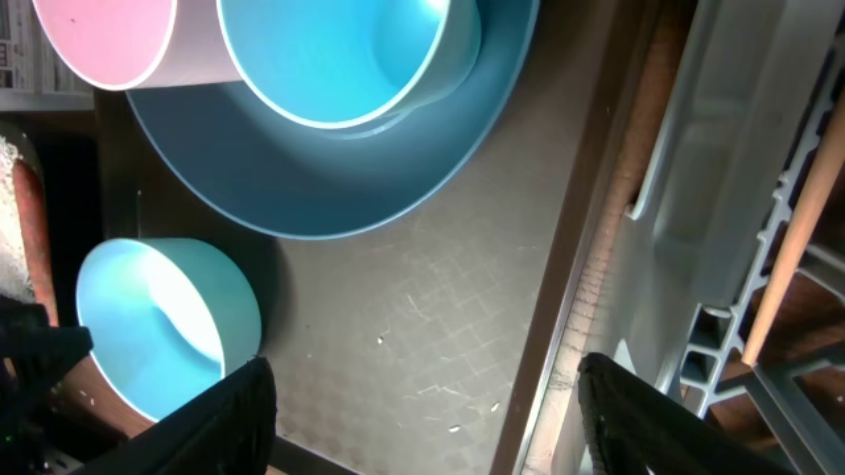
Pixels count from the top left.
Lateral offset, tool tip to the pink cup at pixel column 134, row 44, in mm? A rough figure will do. 110 to the left
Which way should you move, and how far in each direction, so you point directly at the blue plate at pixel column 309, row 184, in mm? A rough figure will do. 57 to the left and 4 up
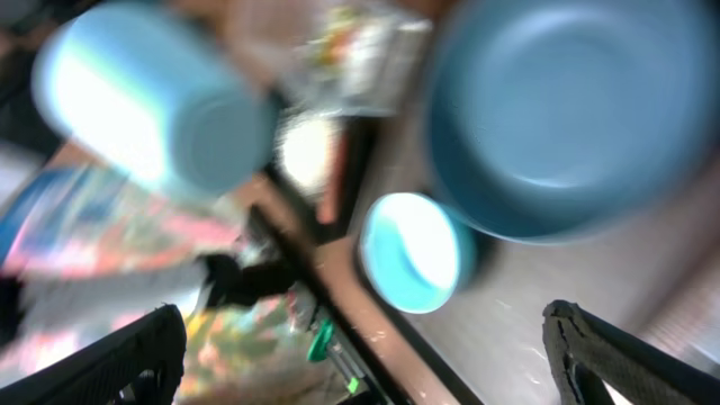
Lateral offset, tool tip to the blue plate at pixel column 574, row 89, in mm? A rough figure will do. 166 to the right
